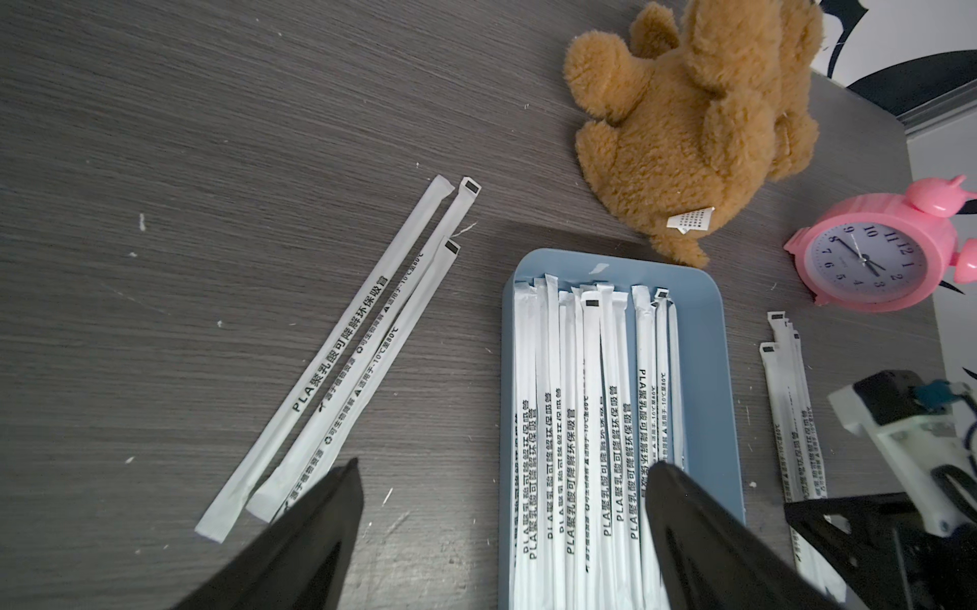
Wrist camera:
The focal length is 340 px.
Question: How far in the gripper's pointing direction does the storage box near column 703, row 343 lie beyond the fingertips? Round it. Tell me briefly.
Answer: About 18 cm along the axis.

Question: Left or right: which way must the jaws travel to line up with the storage box near column 703, row 343? Tell me briefly.
Answer: Looks like right.

